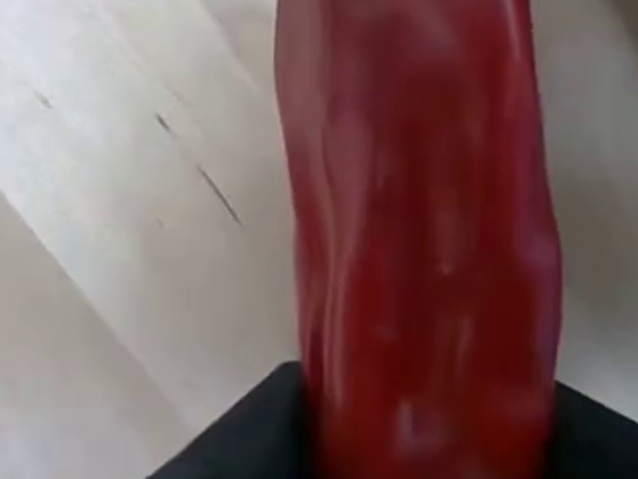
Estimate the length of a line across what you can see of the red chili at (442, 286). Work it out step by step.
Actual size ≈ 3.4 cm
Endpoints: (299, 295), (562, 280)
Size in the image = √((562 − 299)² + (295 − 280)²) = 263 px
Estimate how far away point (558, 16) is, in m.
0.080
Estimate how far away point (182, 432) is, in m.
0.107
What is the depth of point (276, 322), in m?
0.098
